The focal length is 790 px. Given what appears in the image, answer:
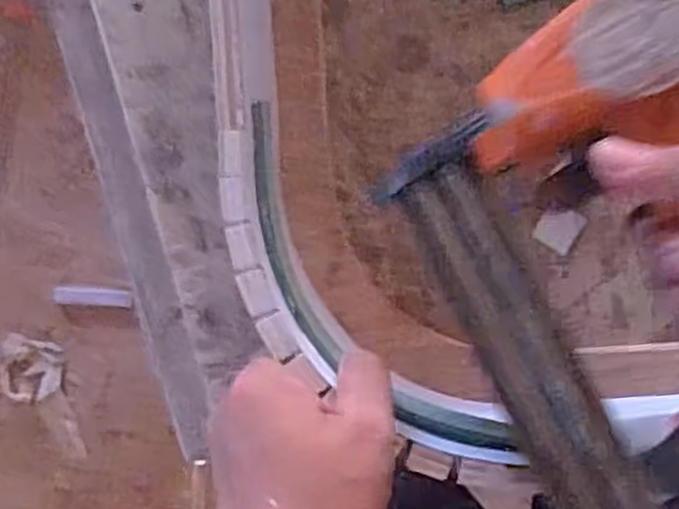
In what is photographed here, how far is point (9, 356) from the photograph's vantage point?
4.389 feet

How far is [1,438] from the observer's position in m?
1.356

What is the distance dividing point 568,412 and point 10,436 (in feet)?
4.020

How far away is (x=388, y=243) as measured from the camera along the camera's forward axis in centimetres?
46.1

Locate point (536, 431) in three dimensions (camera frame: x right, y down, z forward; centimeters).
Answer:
(8.2, 7.3, 32.7)

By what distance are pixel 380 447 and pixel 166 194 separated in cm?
20.6

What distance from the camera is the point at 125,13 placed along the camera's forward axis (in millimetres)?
452

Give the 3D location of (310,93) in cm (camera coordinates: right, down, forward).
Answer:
(-1.6, -9.2, 44.9)

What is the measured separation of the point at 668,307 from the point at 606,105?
0.084 metres

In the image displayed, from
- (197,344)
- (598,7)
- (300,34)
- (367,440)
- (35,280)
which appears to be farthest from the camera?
(35,280)

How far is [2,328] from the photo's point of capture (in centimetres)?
132.9

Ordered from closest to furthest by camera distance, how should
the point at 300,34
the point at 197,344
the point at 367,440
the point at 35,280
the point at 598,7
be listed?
1. the point at 598,7
2. the point at 367,440
3. the point at 300,34
4. the point at 197,344
5. the point at 35,280

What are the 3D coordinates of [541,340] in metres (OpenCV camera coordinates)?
(0.085, 0.036, 0.326)

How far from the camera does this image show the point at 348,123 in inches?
17.87

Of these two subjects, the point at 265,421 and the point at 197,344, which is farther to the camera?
the point at 197,344

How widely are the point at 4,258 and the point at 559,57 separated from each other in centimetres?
116.6

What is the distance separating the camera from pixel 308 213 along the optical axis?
1.507 feet

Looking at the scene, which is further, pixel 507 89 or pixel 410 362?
pixel 410 362

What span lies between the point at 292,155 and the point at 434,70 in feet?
0.312

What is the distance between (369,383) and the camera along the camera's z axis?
0.363 meters

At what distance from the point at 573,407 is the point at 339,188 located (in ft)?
0.642

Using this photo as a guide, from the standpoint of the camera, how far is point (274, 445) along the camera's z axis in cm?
34.6
